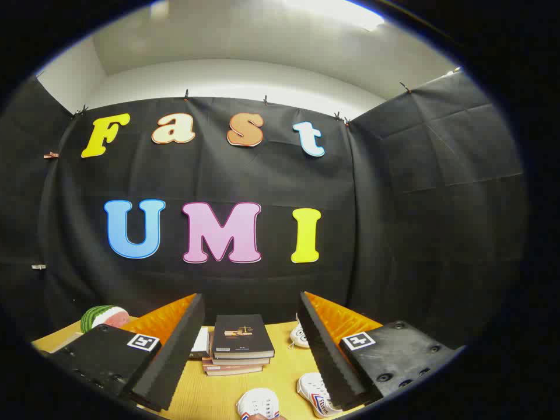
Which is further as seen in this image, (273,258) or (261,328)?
(273,258)

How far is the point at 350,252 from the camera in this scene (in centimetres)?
107.3

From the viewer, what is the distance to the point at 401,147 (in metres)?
0.889

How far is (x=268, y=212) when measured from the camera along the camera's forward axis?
36.83 inches

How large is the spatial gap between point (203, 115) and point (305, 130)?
2.023 feet

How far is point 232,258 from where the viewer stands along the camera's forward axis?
0.848 meters

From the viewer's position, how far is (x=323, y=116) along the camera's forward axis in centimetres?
118.5

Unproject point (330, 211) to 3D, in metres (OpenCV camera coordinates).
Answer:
(0.286, 0.008, 1.058)

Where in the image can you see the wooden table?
(284, 362)

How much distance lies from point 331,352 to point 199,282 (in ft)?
2.868

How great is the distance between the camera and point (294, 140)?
3.465 ft

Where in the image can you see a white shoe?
[258,404]

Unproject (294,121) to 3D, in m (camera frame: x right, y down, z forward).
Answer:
(0.107, -0.637, 1.089)

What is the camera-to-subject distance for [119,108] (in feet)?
2.330

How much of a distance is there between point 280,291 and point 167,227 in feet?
2.178

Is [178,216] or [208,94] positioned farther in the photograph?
[208,94]

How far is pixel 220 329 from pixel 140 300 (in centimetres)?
53.0

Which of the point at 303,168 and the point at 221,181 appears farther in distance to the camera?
the point at 303,168

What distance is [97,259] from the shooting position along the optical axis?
0.605 m
